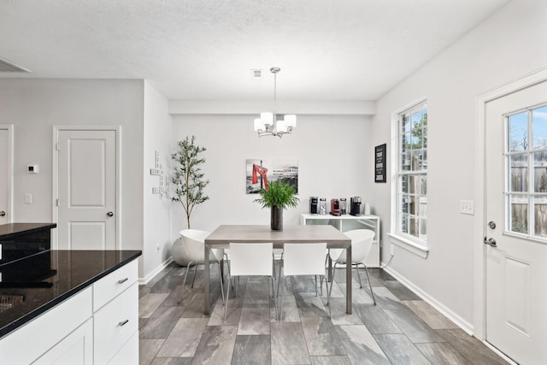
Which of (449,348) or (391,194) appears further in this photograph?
(391,194)

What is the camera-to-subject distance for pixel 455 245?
8.65ft

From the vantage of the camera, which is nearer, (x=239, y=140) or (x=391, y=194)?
(x=391, y=194)

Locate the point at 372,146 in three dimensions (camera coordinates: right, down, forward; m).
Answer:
(1.68, -0.61, 4.80)

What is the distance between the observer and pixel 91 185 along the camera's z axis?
3.62 metres

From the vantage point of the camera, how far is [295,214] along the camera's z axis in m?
4.89

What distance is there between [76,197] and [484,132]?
4482 mm

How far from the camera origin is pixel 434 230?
2.99 m

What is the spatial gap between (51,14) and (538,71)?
3.57 meters

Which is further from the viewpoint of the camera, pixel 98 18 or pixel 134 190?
pixel 134 190

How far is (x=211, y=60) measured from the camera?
3070 mm

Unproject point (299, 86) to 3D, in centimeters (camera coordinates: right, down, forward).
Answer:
(36, -133, 392)

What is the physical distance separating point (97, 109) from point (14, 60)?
0.88 meters

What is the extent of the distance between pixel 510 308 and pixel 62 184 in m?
4.77

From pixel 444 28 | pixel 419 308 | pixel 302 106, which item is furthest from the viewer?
pixel 302 106

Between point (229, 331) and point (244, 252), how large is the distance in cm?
69

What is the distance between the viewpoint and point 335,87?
396cm

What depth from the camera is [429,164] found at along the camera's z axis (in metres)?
3.11

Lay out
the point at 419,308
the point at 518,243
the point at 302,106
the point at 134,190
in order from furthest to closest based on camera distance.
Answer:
the point at 302,106 → the point at 134,190 → the point at 419,308 → the point at 518,243

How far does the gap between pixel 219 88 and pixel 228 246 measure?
2.32 meters

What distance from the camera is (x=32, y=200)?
360cm

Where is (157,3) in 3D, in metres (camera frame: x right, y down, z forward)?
(-0.86, -1.33, 2.09)

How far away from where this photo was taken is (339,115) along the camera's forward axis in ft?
15.8
